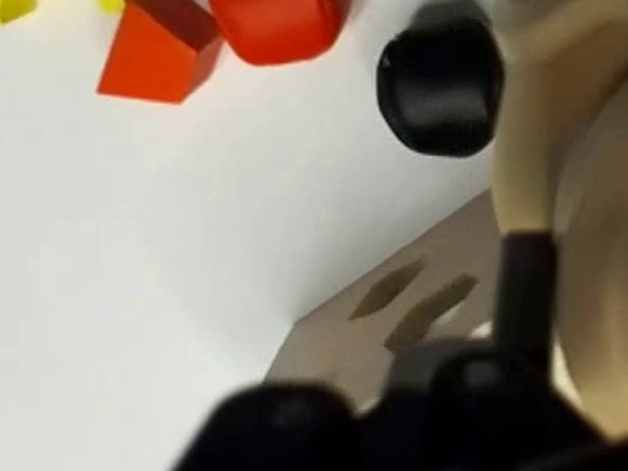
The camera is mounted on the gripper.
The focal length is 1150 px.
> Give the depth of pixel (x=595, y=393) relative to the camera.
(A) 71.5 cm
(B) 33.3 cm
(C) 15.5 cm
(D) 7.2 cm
(C) 15.5 cm
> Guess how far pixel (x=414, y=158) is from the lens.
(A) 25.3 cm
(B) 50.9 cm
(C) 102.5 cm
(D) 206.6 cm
(B) 50.9 cm
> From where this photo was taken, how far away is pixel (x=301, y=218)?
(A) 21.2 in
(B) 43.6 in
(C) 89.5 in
(A) 21.2 in
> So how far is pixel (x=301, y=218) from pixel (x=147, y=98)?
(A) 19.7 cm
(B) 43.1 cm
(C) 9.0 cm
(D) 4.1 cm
(C) 9.0 cm
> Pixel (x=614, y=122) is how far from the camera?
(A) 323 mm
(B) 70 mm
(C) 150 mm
(C) 150 mm
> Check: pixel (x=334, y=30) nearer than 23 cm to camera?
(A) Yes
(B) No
(B) No
